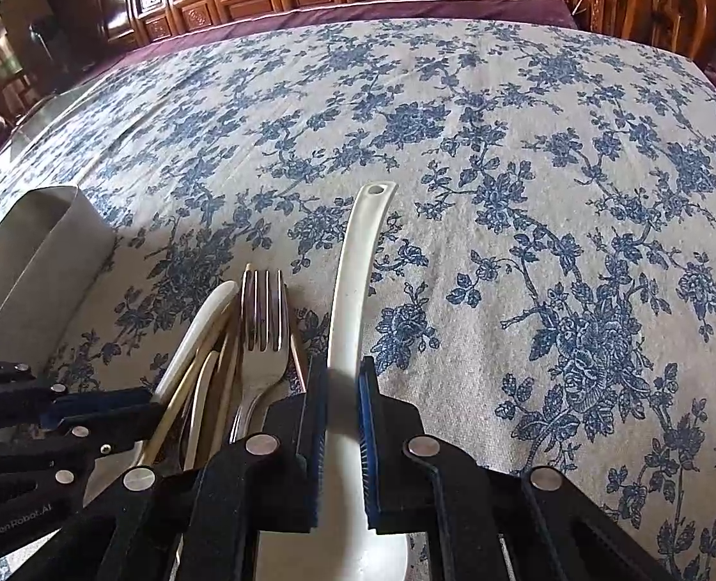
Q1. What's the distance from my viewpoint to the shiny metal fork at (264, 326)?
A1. 0.193 metres

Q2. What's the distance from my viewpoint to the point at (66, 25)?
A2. 1.159 metres

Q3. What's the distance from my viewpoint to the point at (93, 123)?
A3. 0.454 metres

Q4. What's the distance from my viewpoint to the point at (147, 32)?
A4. 1.190 metres

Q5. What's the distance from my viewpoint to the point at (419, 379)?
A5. 0.167 metres

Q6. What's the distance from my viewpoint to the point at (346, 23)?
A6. 0.463 metres

